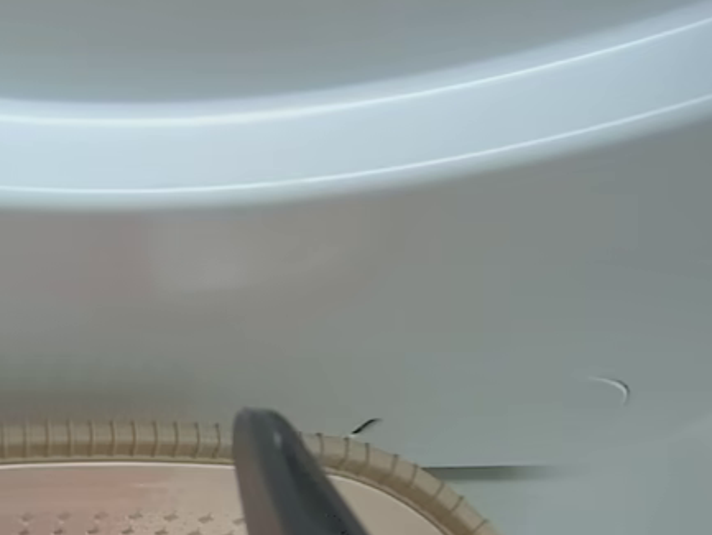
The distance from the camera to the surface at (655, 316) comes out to 0.312 m.
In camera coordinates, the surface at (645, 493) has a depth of 0.459 m.
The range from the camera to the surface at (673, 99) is 0.206 m.
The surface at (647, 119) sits 0.209 m from the camera.
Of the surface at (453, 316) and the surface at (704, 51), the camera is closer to the surface at (704, 51).
